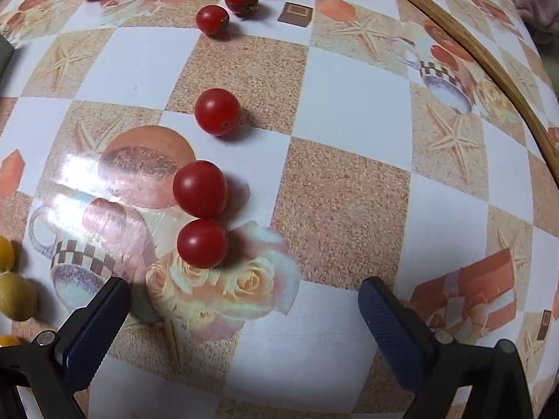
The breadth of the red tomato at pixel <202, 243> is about 2.0 centimeters.
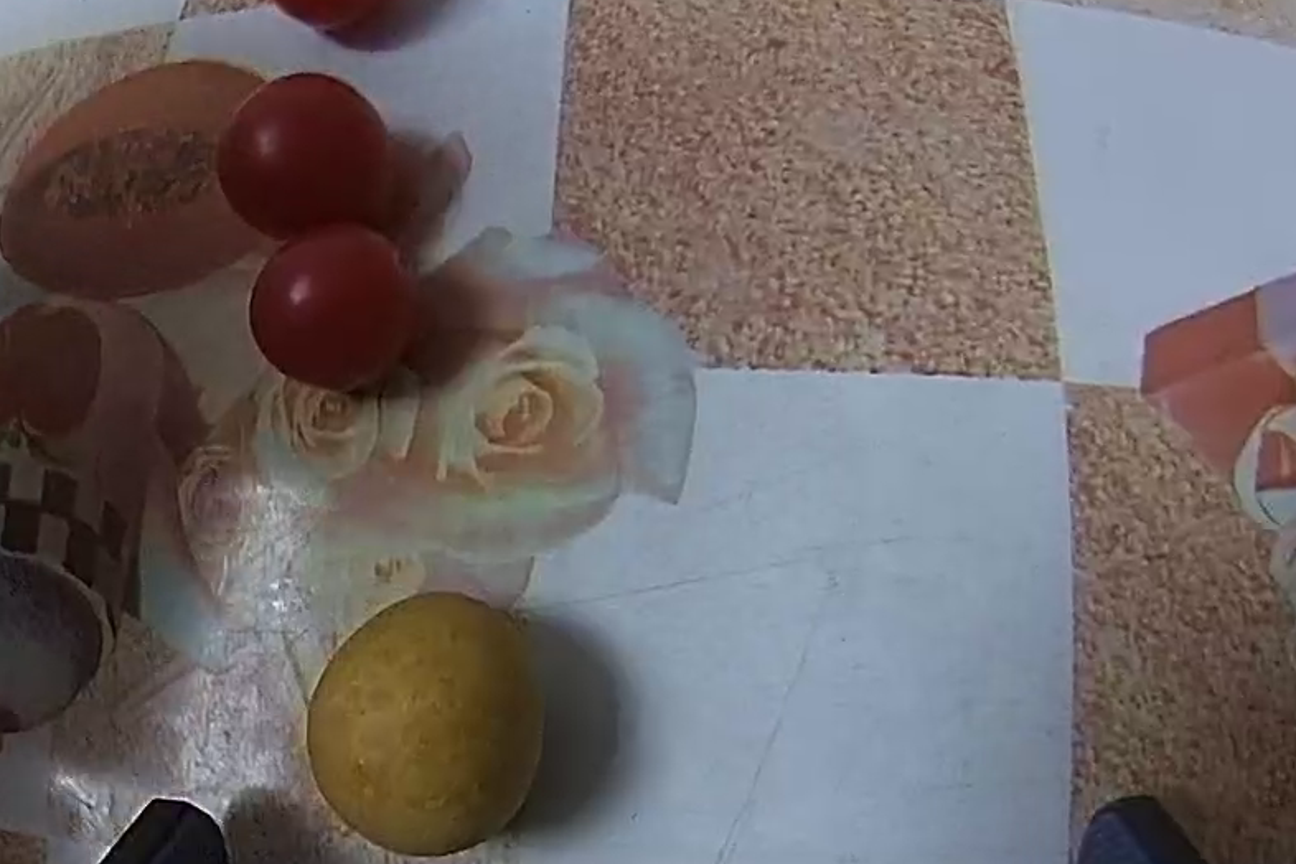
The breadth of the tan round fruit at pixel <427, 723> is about 2.4 centimeters.
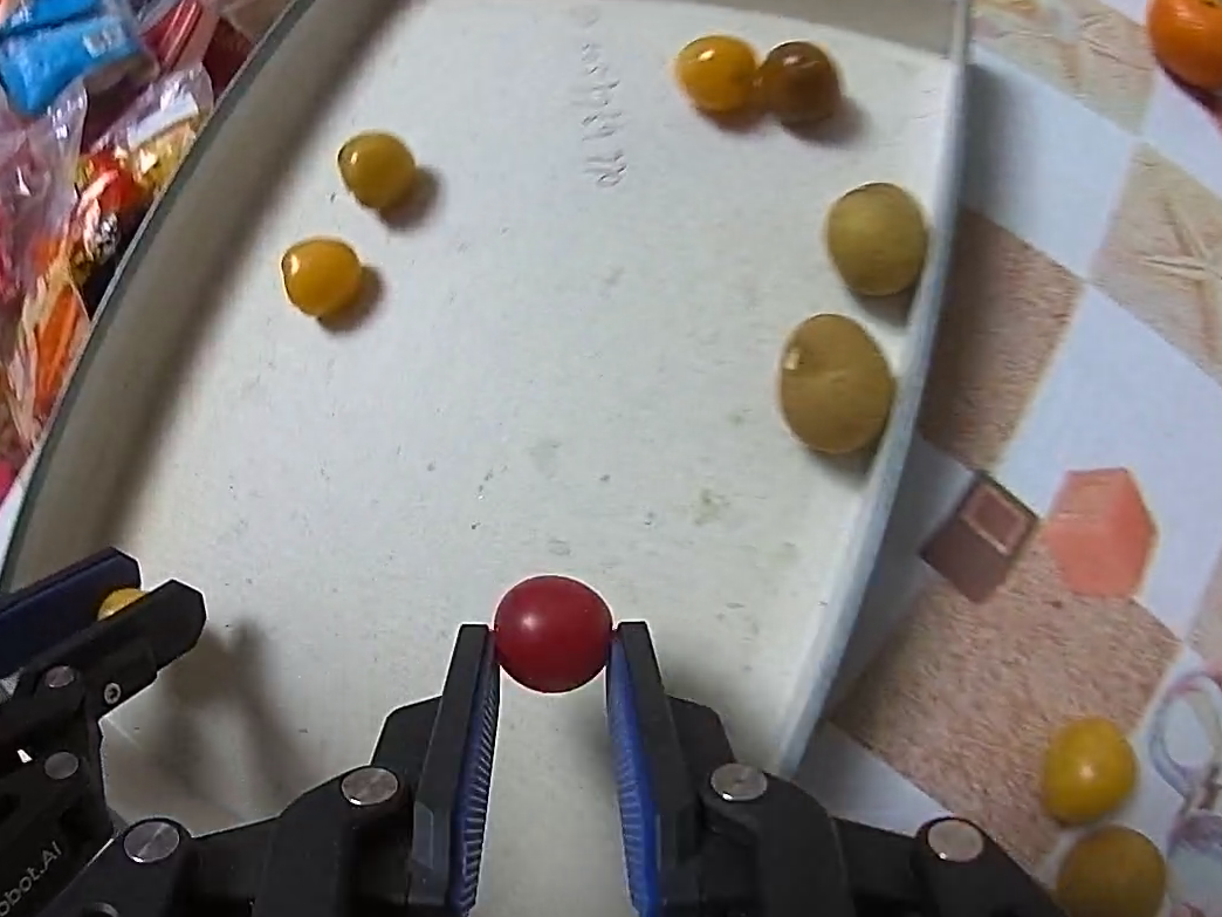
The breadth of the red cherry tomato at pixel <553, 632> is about 2.0 centimeters.
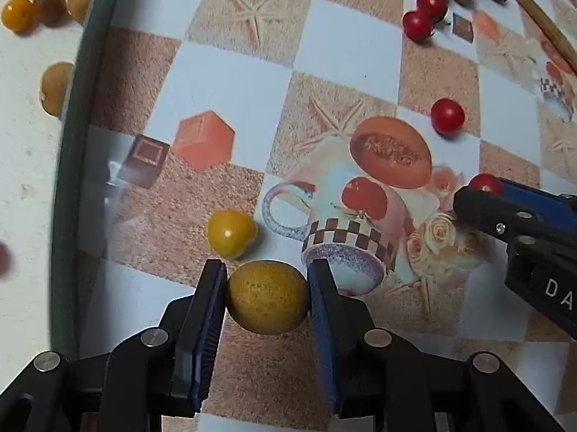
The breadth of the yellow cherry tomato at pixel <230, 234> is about 2.3 centimeters.
